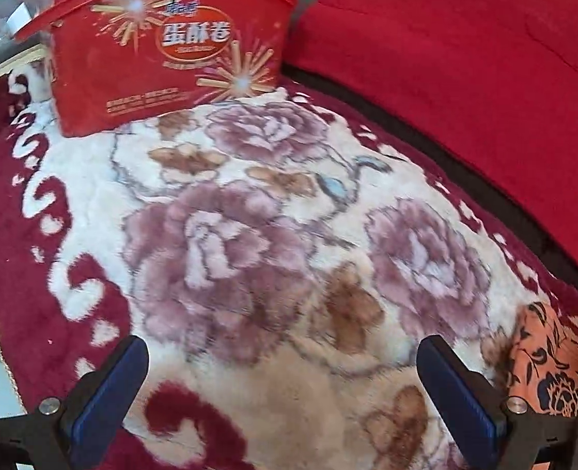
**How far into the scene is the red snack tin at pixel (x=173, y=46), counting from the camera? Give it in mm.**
261

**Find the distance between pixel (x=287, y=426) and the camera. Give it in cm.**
14.4

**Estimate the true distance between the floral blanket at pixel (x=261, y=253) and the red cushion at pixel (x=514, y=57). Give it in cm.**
43.1

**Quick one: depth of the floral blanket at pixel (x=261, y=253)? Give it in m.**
0.203

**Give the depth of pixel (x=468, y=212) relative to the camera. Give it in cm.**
30.4

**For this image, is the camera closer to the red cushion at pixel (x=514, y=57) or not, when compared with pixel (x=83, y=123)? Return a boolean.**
False

